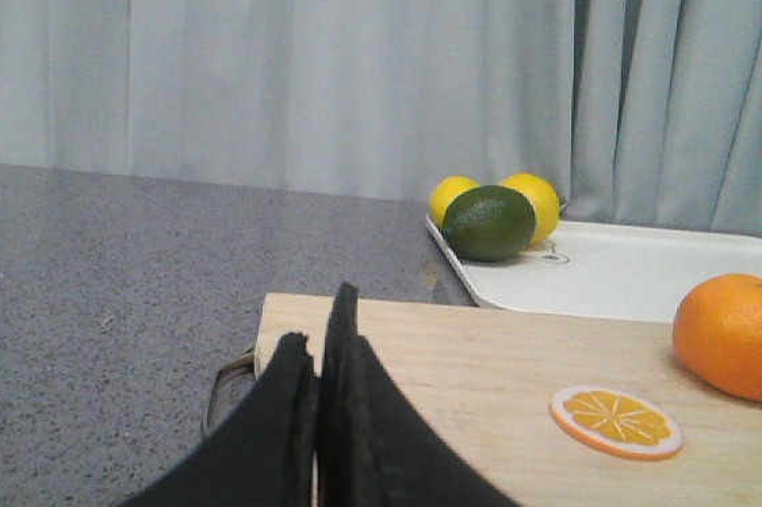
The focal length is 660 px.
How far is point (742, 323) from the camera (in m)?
0.337
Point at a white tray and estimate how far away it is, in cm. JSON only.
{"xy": [592, 271], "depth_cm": 58.3}
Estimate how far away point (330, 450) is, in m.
0.101
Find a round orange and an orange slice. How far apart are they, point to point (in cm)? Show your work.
Round orange: pixel (718, 318), depth ≈ 34.7 cm
Orange slice: pixel (616, 422), depth ≈ 30.8 cm
Gap across the image ≈ 8.1 cm
Depth gap = 34.7 − 30.8 = 3.9 cm
Distance = √(gap across the image² + depth gap²) = √(8.1² + 3.9²) = 9.0 cm
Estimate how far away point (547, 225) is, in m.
0.619
